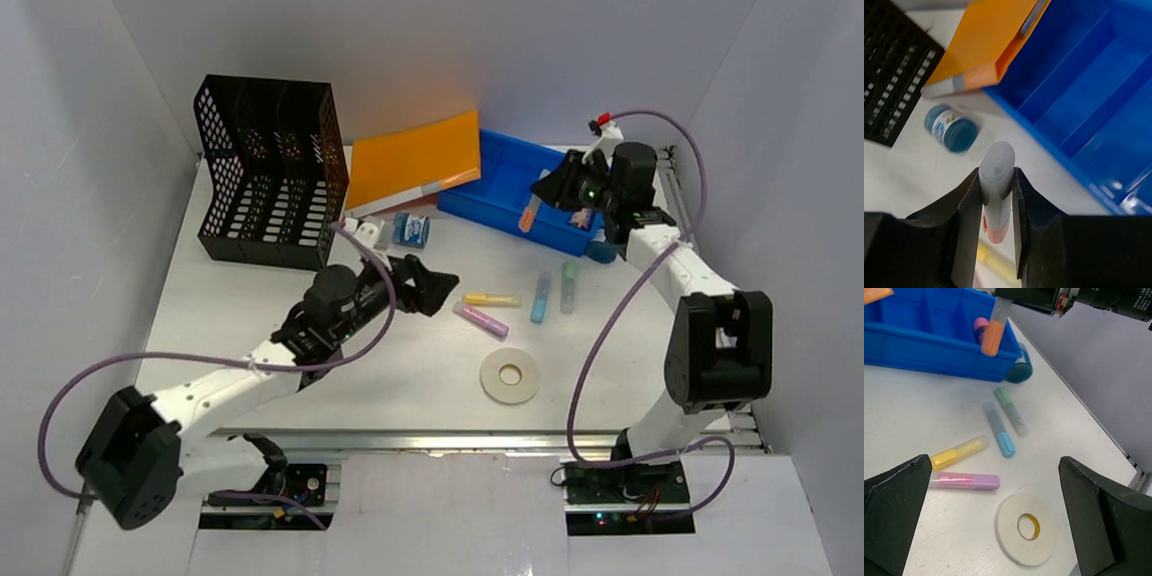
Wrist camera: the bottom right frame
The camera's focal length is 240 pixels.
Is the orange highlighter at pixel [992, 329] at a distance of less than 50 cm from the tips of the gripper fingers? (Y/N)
Y.
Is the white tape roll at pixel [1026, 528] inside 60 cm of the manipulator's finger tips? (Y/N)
Y.
